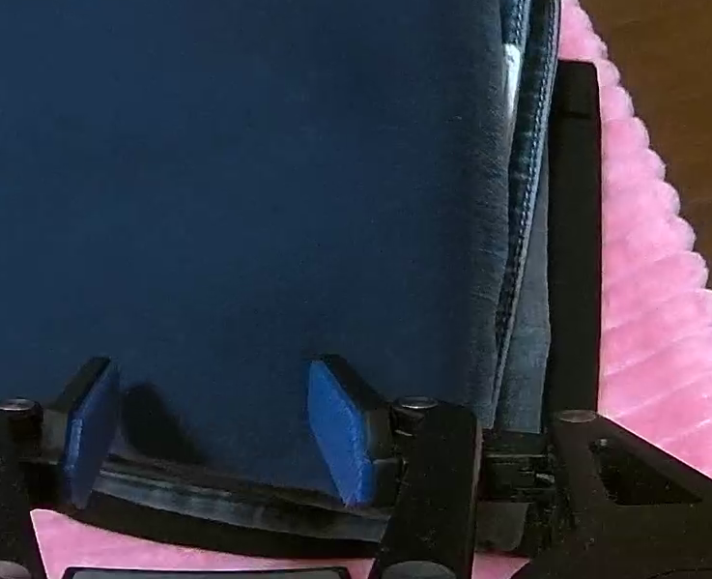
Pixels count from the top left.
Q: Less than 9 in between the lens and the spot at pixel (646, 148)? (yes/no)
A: No
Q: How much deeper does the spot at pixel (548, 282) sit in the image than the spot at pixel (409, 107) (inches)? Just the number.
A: 3.8
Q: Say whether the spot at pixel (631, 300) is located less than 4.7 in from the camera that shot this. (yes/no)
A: No
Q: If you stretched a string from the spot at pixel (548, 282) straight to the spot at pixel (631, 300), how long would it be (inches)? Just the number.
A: 1.8
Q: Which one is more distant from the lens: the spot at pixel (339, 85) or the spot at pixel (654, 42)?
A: spot at pixel (654, 42)
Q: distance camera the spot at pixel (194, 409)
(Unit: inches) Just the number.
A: 5.7
